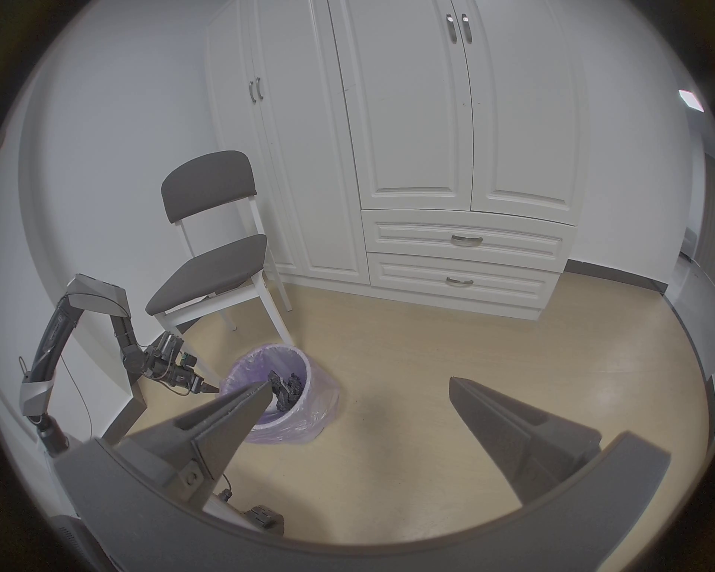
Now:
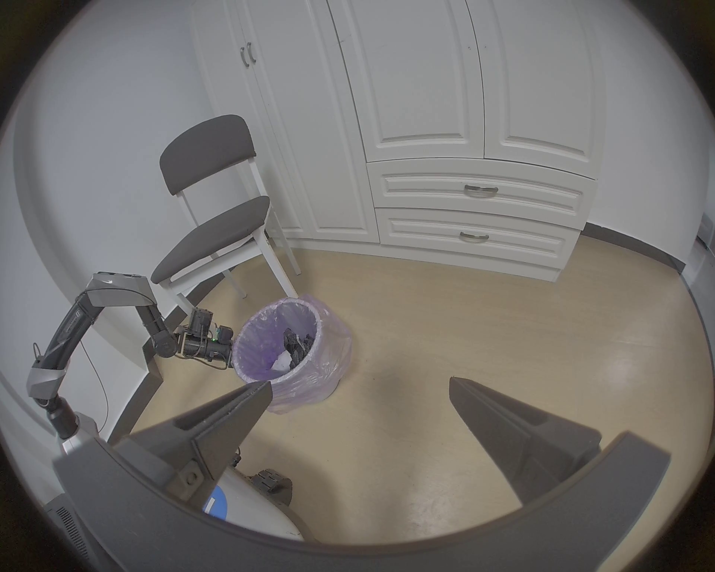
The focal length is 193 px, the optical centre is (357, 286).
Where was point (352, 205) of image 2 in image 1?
[345, 248]
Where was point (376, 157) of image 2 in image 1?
[370, 206]
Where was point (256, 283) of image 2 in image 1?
[246, 316]
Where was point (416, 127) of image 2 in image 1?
[409, 180]
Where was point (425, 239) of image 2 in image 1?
[413, 283]
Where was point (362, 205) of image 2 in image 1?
[354, 249]
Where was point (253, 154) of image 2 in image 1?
[253, 192]
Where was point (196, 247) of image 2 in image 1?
[194, 284]
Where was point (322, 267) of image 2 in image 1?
[313, 305]
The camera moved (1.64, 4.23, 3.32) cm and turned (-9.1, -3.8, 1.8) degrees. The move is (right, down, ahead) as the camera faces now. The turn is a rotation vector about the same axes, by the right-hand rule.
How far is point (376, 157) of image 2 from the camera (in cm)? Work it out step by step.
Match in image 1: (370, 206)
Lens distortion: too large to triangulate
Depth: about 60.7 cm
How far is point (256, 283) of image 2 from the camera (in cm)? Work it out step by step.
Match in image 1: (246, 316)
Lens distortion: too large to triangulate
Depth: about 101.8 cm
